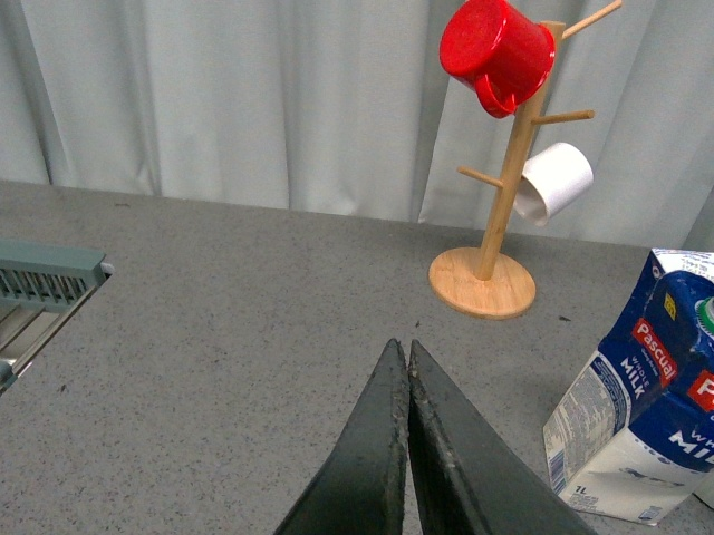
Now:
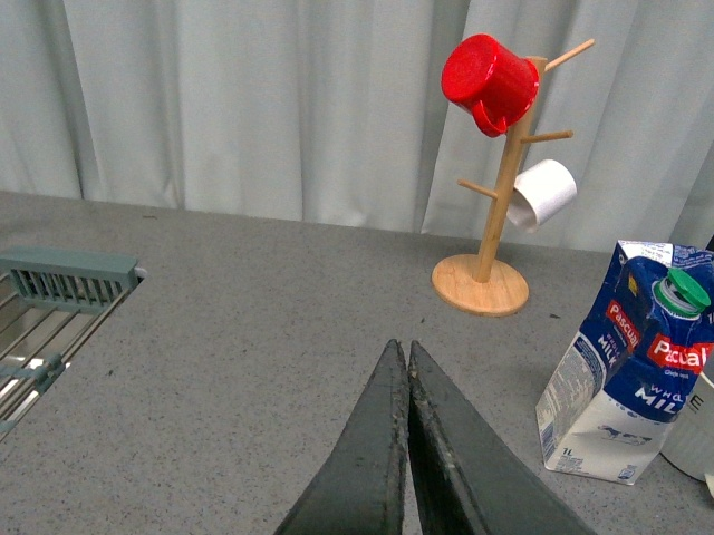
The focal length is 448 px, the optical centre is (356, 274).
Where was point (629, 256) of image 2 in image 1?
[667, 270]
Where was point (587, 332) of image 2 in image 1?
[607, 352]
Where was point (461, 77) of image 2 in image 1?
[463, 46]
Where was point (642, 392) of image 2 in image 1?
[678, 438]
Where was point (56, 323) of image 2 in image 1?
[18, 323]
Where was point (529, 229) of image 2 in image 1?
[538, 221]
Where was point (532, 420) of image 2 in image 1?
[539, 444]
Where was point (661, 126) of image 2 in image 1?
[689, 104]
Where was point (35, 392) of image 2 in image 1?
out of view
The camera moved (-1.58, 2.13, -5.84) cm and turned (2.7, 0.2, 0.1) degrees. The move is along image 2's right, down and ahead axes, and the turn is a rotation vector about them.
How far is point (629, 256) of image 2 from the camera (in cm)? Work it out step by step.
Same point in image 1: (667, 270)
Lens distortion: small
With the camera's turn undone = (667, 270) rotated by (-2.7, -0.2, -0.1) degrees = (665, 291)
Parallax in x = 665 - 629 = 36 px
Pixels from centre = 665 - 356 = 309 px
Depth = (focal length * move right - pixels from centre * move ahead) / parallax = (448 * (-1.58) - 309 * (-5.84)) / 36 = (-707.84 - (-1804.56)) / 36 = 1096.72 / 36 = 30.5 cm
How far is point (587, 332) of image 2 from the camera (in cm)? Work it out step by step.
Same point in image 1: (607, 352)
Lens distortion: small
With the camera's turn undone = (607, 352) rotated by (-2.7, -0.2, -0.1) degrees = (607, 373)
Parallax in y = 373 - 332 = 41 px
Pixels from centre = 373 - 274 = 99 px
Depth = (focal length * move down - pixels from centre * move ahead) / parallax = (448 * 2.13 - 99 * (-5.84)) / 41 = (954.24 - (-578.16)) / 41 = 1532.4 / 41 = 37.4 cm
